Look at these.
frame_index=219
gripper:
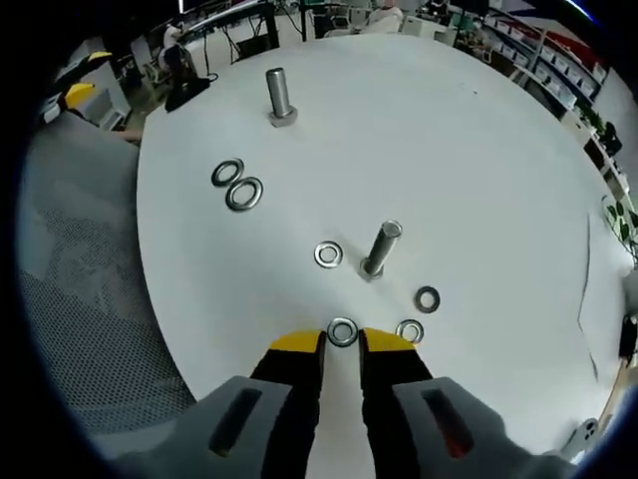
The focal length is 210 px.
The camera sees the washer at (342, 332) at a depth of 0.123 metres.
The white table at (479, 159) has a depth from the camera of 0.188 metres.
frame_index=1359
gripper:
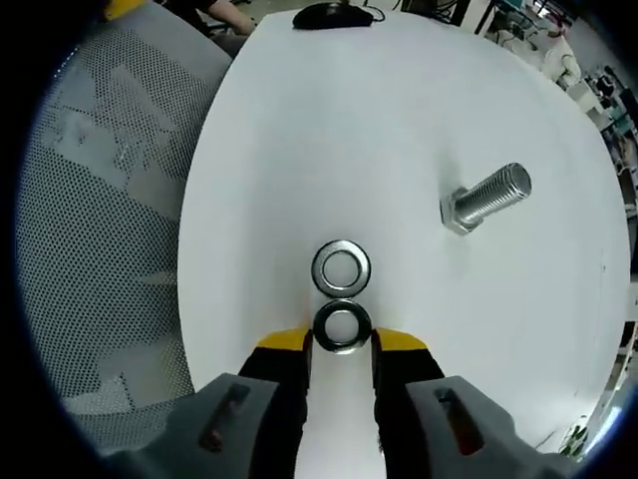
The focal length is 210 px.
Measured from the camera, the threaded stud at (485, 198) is 0.091 metres away.
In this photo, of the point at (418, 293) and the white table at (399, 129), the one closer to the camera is the point at (418, 293).
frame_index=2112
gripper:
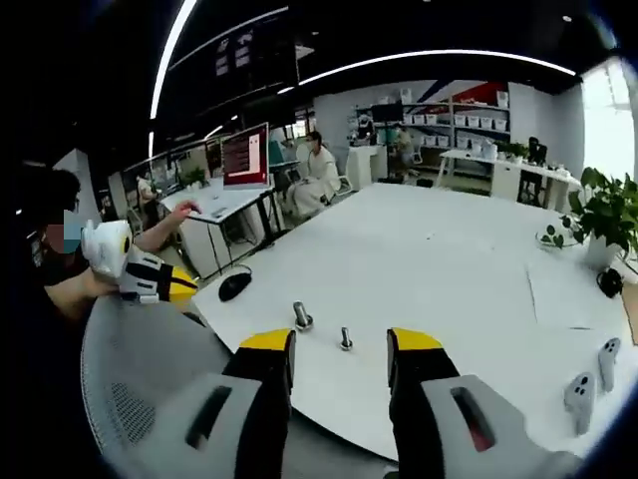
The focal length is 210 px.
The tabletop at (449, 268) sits 0.487 metres from the camera.
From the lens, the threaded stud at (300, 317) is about 0.378 metres away.
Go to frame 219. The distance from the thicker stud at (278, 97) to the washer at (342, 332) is 0.223 metres.
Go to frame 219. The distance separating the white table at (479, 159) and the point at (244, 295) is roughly 0.268 metres.
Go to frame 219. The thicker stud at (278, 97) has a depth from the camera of 0.179 metres.
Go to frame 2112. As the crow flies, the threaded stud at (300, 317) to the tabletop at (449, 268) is 0.387 metres.
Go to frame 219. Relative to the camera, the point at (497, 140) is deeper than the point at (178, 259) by 0.066 metres.
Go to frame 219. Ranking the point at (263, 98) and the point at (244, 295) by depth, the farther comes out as the point at (263, 98).
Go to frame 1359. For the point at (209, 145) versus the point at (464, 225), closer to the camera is the point at (464, 225).
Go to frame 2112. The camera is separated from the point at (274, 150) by 2.038 metres.
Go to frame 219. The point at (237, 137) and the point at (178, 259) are 0.149 metres apart.
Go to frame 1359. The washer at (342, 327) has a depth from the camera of 0.123 metres.
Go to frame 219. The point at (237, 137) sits 0.205 metres from the camera.
